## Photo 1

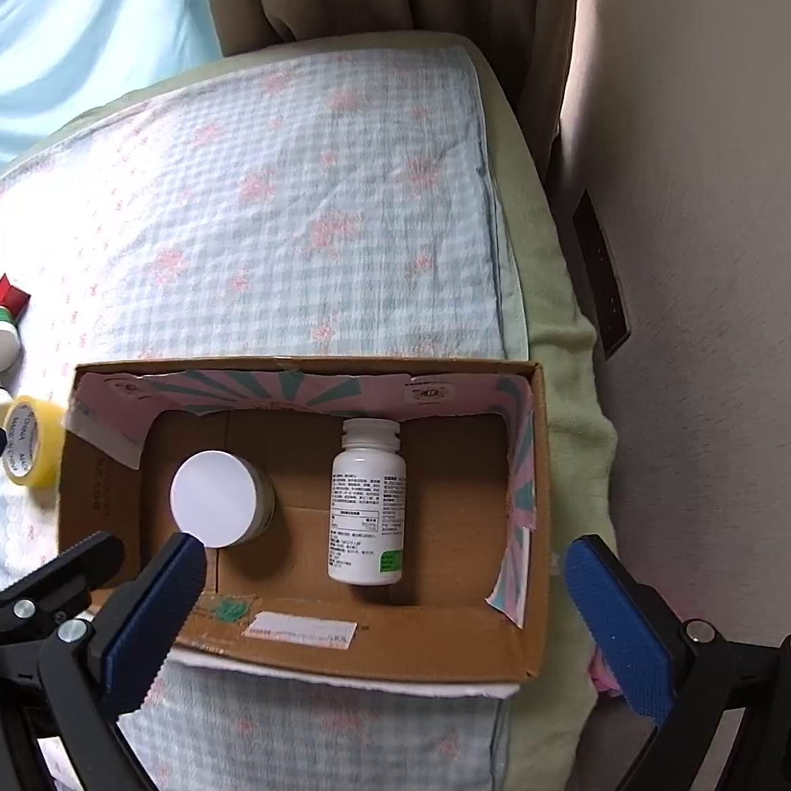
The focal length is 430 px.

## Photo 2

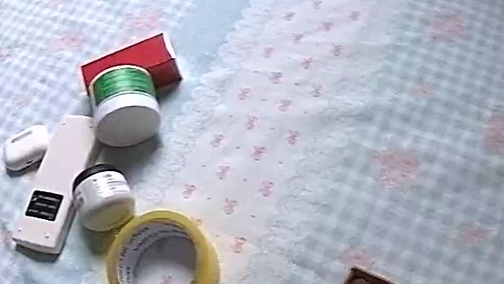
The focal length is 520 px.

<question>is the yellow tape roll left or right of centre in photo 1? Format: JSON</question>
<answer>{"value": "left"}</answer>
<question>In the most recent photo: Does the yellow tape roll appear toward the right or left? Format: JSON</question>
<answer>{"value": "left"}</answer>
